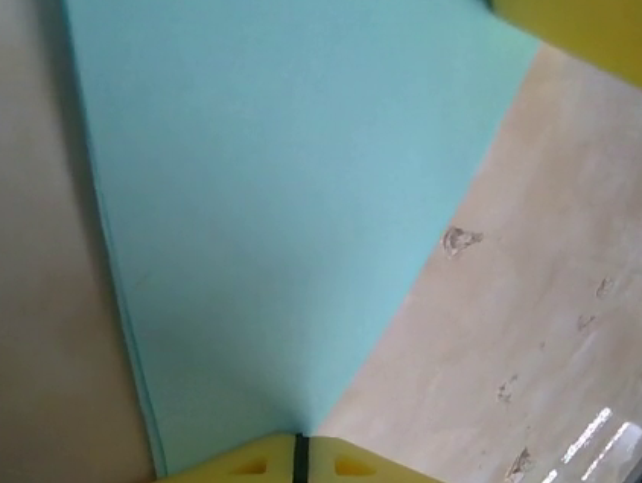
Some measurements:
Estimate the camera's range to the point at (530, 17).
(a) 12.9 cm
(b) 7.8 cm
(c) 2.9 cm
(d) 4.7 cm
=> (b)
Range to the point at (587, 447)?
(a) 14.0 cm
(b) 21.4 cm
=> (b)
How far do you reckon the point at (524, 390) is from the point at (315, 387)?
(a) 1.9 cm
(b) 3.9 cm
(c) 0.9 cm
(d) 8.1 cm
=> (d)
